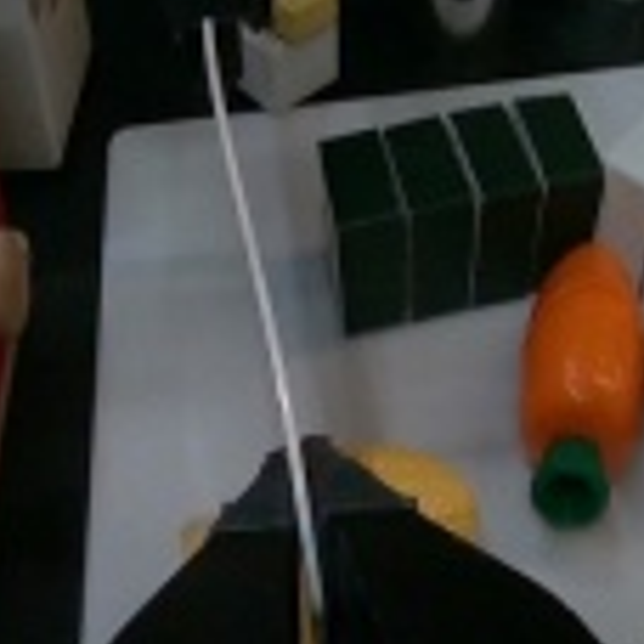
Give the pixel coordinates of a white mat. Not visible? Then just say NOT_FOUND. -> column 426, row 392
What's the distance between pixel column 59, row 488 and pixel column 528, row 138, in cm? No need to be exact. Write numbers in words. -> seventeen centimetres
